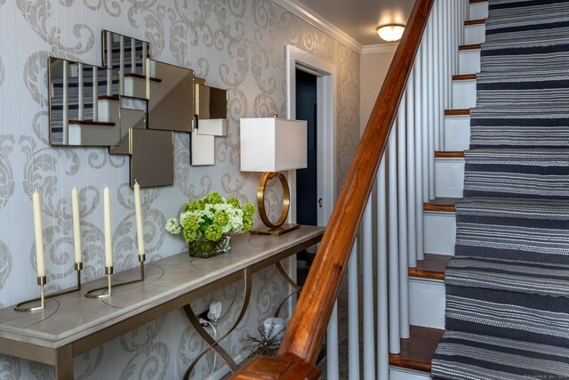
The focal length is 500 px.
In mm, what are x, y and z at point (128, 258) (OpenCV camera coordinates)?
(-693, 304, 2217)

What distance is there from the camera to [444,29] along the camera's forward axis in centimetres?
215

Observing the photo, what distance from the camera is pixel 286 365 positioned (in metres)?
0.83

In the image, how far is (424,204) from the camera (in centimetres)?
183

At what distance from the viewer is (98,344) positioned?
1532mm

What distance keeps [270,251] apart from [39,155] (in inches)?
46.1

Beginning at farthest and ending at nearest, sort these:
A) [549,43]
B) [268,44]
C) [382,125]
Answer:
[268,44], [549,43], [382,125]

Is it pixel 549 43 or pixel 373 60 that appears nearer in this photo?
pixel 549 43

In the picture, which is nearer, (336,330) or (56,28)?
(336,330)

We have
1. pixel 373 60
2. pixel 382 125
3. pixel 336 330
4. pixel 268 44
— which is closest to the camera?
pixel 336 330

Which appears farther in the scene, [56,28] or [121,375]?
[121,375]

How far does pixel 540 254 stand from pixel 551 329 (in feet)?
1.01

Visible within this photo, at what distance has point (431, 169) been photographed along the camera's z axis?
6.52 ft

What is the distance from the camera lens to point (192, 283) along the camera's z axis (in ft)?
6.43

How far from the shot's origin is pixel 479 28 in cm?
268

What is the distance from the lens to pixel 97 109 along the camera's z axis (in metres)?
1.98

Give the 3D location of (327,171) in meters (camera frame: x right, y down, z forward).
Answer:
(0.39, -0.17, 4.51)

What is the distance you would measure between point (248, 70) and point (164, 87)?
90 centimetres

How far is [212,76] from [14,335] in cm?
174

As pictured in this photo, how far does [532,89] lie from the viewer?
7.43 feet

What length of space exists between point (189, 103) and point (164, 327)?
1129 millimetres

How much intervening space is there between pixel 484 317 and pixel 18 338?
1.40 metres

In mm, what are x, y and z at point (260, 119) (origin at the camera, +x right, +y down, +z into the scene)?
(-134, -399, 2836)
